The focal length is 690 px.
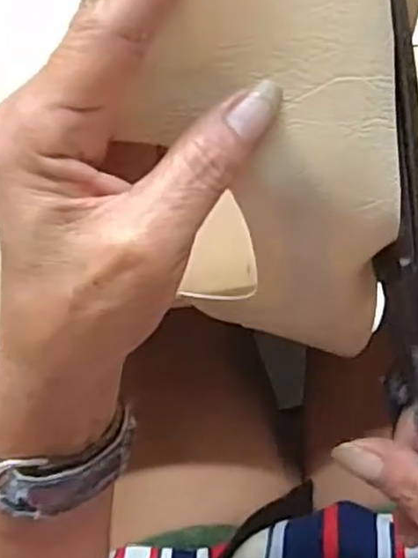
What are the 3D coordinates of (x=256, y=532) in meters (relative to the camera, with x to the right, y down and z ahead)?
(0.030, 0.154, 0.439)

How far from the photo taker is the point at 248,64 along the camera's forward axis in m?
0.182

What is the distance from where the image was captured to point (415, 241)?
0.207 m

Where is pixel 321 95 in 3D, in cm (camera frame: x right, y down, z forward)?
(3.1, -5.0, 18.4)

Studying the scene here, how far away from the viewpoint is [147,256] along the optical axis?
0.565 feet

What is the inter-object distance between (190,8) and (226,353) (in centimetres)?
34.6

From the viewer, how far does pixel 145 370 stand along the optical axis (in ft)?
1.606

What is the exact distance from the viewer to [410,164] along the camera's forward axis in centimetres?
19.0

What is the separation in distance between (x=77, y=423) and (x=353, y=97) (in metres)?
0.129

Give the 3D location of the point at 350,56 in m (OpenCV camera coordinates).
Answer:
(0.037, -0.059, 0.177)

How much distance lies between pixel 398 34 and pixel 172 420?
365mm

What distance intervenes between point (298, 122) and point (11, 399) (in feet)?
0.373

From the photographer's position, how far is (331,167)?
19.5cm

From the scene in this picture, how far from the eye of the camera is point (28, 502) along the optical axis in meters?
0.224

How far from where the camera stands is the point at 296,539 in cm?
42.6

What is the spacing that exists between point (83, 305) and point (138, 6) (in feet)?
0.242

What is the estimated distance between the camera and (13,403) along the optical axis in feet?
0.684

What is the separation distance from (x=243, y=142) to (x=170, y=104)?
0.024 m
